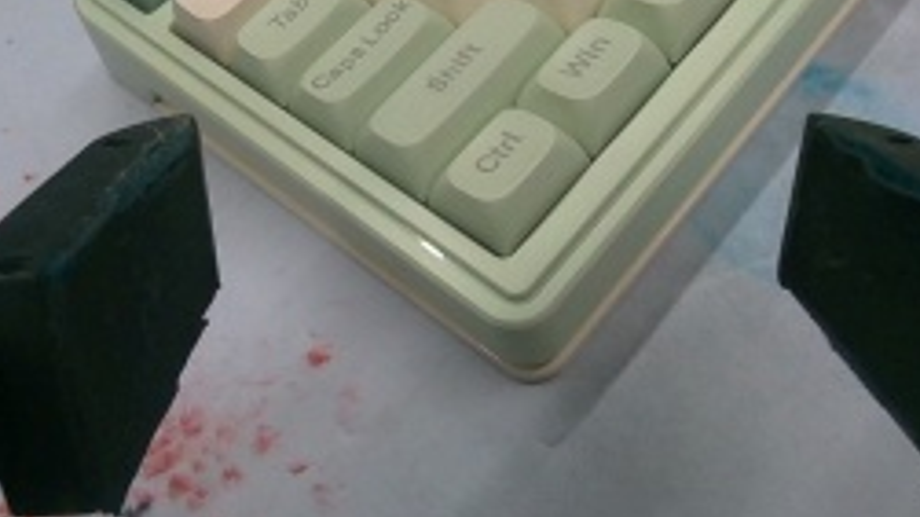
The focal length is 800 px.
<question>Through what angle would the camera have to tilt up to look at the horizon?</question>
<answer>58 deg</answer>
